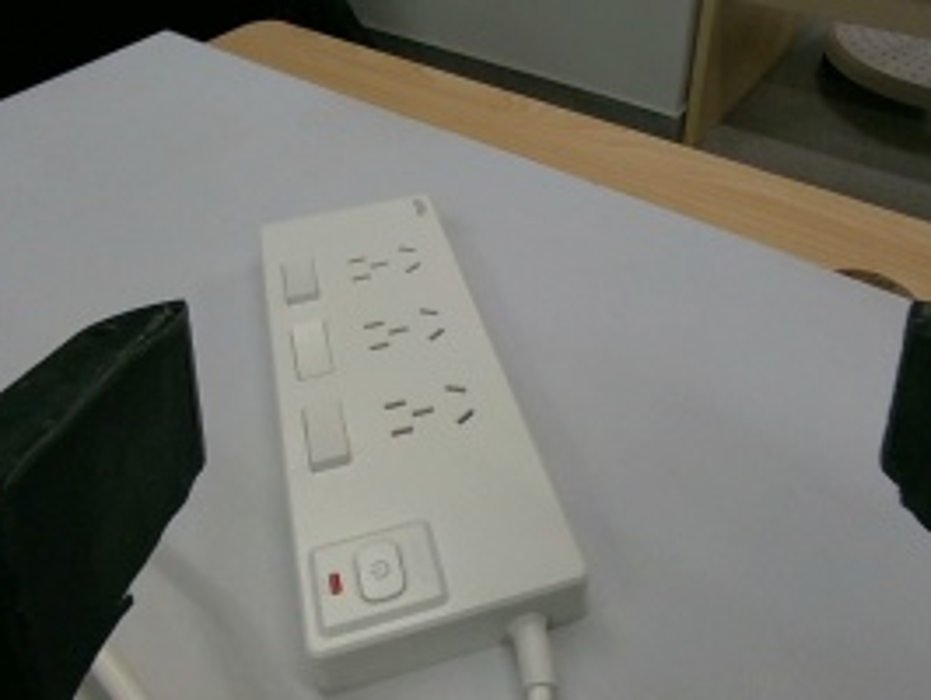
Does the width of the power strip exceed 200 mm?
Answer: no
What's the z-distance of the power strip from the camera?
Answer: approx. 236 mm
